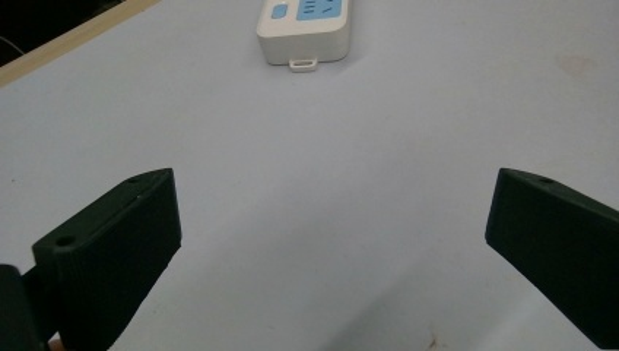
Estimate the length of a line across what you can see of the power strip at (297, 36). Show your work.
True size ≈ 7.0 cm
Edge pixels: (257, 36), (349, 36)
Apparent size = 349 - 257 = 92 px
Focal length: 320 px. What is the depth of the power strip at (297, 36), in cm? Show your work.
Depth = focal length · true size / apparent size = 320 · 7.0 / 92 = 24.3 cm
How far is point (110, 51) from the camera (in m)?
0.323
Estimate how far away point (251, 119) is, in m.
0.236
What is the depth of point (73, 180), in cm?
23.8
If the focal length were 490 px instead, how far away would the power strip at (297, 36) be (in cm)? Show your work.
Depth = focal length · true size / apparent size = 490 · 7.0 / 92 = 37.3 cm
